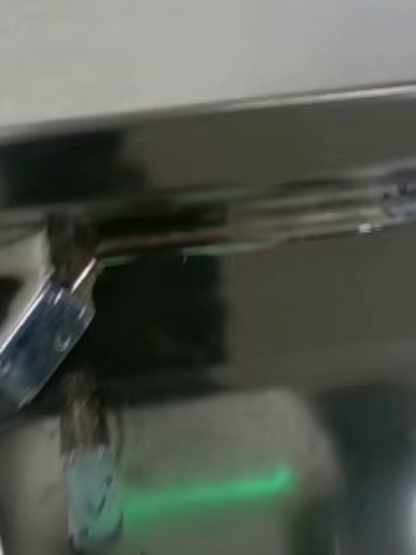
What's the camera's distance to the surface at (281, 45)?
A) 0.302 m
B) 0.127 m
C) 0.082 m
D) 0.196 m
B)

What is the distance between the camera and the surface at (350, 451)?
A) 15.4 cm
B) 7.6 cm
A)

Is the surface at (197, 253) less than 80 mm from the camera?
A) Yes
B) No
B)

